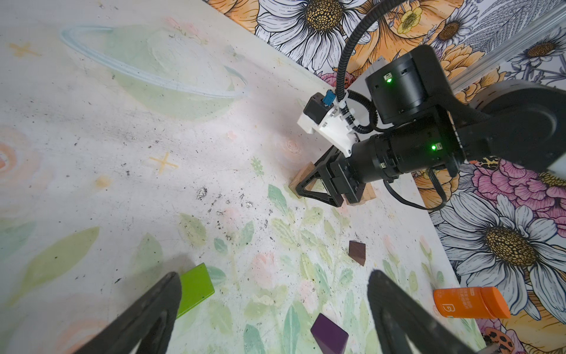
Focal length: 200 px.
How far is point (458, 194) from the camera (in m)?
0.674
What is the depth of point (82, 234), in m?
0.185
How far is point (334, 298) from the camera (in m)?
0.308
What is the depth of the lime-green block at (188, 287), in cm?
18.2
